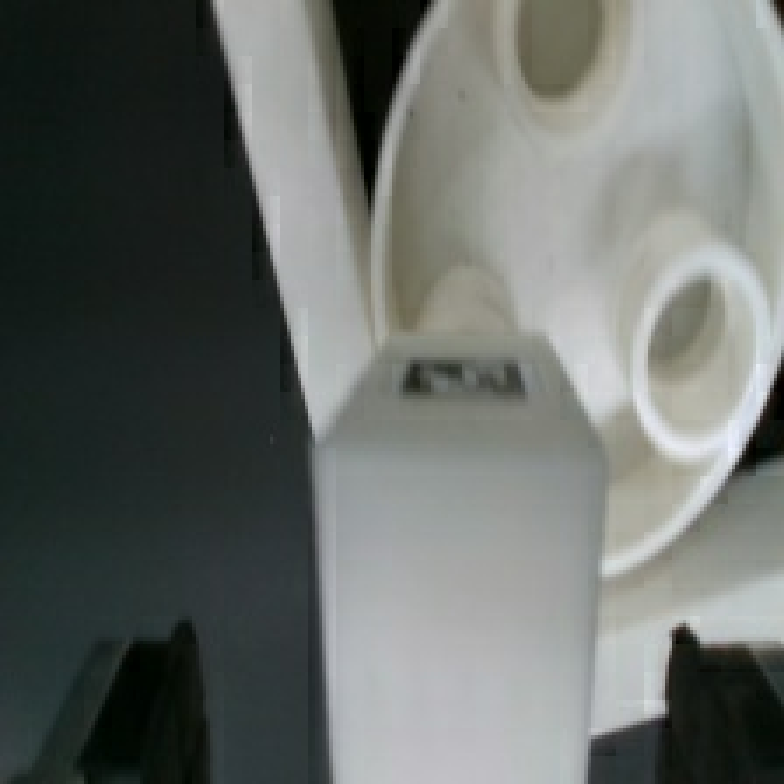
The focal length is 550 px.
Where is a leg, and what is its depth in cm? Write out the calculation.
Location: (467, 491)
Edges: (320, 560), (596, 560)
Apparent span = 596 - 320 = 276 px
Real span ~ 3.5 cm
Depth = focal length * real span / apparent span = 550 * 3.5 / 276 = 7.0 cm
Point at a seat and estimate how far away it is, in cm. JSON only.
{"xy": [491, 176], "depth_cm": 15.2}
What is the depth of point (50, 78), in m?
0.16
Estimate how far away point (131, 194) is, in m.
0.17
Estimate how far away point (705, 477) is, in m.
0.15
